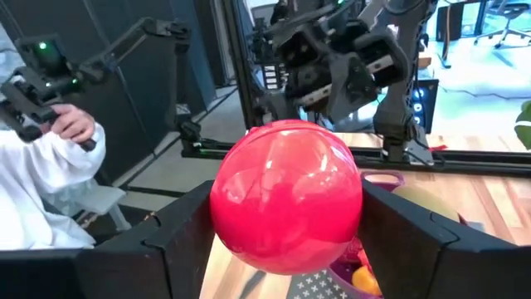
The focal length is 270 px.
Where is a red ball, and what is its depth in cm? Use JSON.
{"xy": [286, 193], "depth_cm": 8.1}
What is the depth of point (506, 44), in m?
3.625
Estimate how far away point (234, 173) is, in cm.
8.7
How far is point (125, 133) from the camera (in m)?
2.463
